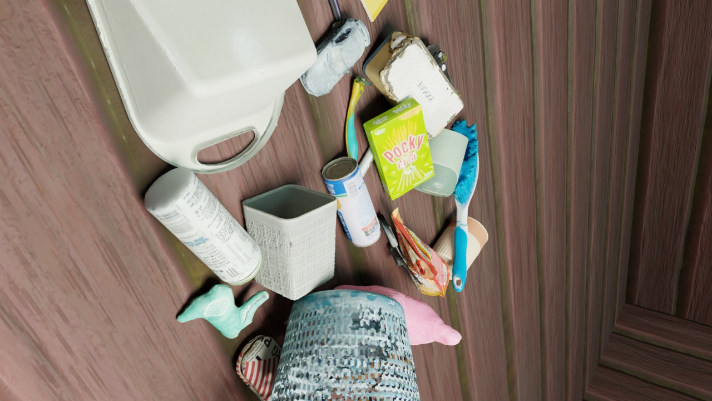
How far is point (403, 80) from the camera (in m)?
0.76
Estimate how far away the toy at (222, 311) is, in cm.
61.4
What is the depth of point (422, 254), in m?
0.83
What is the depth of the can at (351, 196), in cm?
75.1
